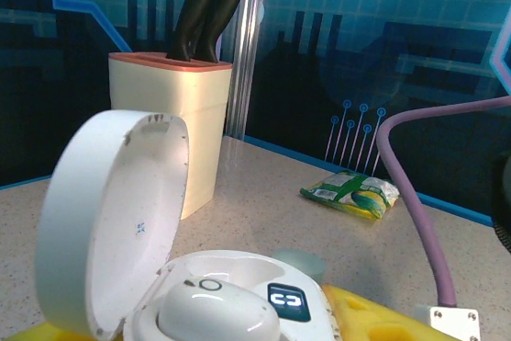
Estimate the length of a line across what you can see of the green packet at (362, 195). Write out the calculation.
Physical size ~ 12.1 cm
Edge pixels: (319, 182), (392, 204)
Apparent size = sqrt((392 - 319)**2 + (204 - 182)**2) = 76 px
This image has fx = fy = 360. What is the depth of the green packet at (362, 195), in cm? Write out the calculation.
Depth = focal length * physical size / apparent size = 360 * 12.1 / 76 = 57.3 cm
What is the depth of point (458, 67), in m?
0.618
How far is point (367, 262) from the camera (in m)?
0.445
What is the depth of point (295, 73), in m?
0.809
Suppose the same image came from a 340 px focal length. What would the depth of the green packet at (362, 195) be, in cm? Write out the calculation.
Depth = focal length * physical size / apparent size = 340 * 12.1 / 76 = 54.1 cm
